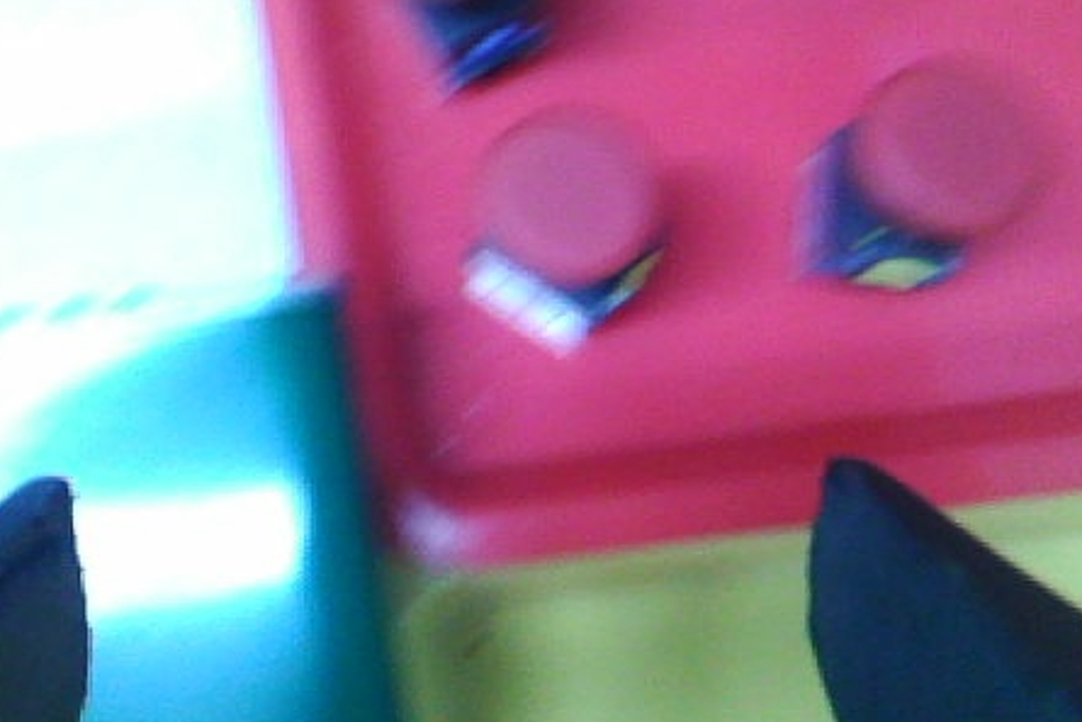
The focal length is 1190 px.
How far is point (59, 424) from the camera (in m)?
0.245
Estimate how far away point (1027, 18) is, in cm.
32.8
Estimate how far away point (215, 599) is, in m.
0.237
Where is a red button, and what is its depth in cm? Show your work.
Pixel: (949, 159)
Opposite edges: (891, 77), (1002, 225)
Size in the image = sqrt((1002 - 891)^2 + (225 - 77)^2) = 185 px
True size: about 3.7 cm
Distance from the camera = focal length * true size / size in the image = 1190 * 3.7 / 185 = 23.8 cm
